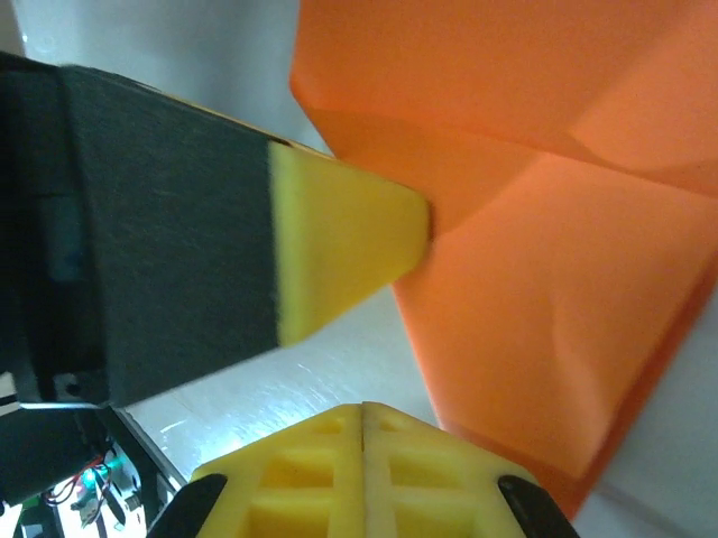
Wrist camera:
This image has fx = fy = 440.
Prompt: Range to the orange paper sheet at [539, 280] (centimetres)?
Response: 8.5 centimetres

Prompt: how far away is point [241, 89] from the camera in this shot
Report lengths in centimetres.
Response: 13.3 centimetres

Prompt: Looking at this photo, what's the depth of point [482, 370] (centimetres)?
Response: 9.8 centimetres

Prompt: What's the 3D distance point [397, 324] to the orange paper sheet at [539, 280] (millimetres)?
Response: 40 millimetres

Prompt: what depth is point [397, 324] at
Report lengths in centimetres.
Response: 11.3 centimetres

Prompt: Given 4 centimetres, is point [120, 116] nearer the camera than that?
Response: No

